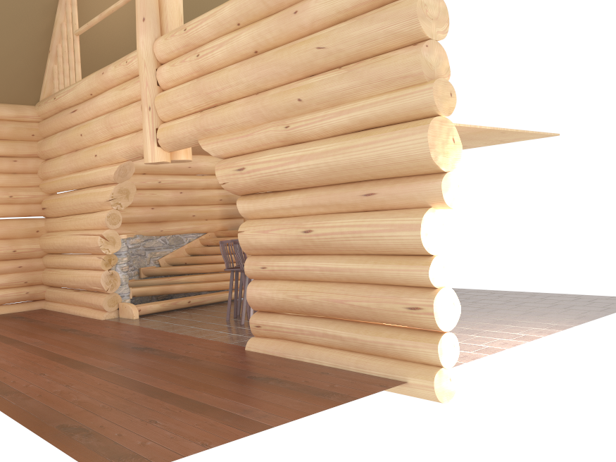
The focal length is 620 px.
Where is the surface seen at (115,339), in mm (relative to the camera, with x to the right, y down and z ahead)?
(-2821, 1586, 9180)

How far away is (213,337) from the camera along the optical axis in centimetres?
883

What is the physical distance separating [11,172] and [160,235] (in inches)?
132

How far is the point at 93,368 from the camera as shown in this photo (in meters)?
7.27

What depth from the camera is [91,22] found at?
11482 millimetres

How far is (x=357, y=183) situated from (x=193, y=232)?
799 cm

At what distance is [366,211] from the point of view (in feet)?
21.5

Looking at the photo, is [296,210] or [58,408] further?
[296,210]

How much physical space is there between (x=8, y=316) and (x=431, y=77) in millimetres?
10322

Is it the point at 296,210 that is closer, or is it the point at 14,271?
the point at 296,210

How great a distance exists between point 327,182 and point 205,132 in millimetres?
2476

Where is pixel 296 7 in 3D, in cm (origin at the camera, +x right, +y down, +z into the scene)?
(-14, -253, 705)

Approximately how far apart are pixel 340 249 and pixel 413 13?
247cm

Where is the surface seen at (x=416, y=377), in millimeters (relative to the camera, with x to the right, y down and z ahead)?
(1008, 1358, 5818)

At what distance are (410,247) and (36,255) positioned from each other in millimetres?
10177

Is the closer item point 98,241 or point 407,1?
point 407,1

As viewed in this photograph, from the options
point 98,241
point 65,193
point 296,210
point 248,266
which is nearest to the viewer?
point 296,210

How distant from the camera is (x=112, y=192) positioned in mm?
11002

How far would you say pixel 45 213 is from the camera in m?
13.6

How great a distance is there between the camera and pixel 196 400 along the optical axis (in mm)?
5693

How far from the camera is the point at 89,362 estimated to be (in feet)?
25.1

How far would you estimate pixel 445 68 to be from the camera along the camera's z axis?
233 inches

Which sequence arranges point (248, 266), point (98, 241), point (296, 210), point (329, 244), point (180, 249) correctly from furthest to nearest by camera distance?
point (180, 249) → point (98, 241) → point (248, 266) → point (296, 210) → point (329, 244)
